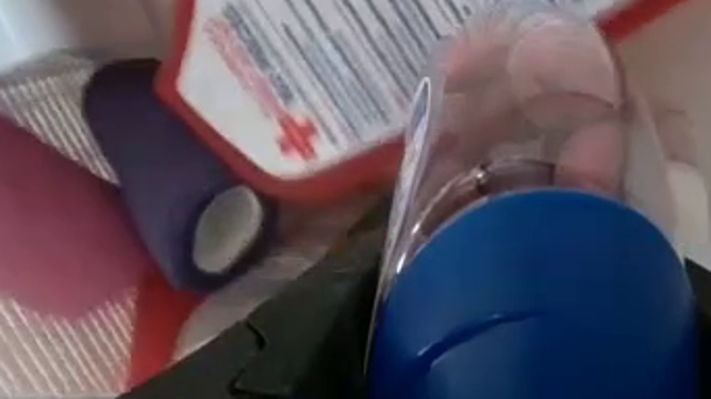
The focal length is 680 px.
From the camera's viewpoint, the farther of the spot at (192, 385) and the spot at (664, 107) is the spot at (664, 107).
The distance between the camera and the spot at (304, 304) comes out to 0.082 m.
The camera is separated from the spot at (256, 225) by 0.199 m.
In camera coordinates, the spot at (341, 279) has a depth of 0.090 m.
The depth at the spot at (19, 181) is 0.209 m.
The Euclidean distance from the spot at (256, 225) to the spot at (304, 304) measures 0.119 m.
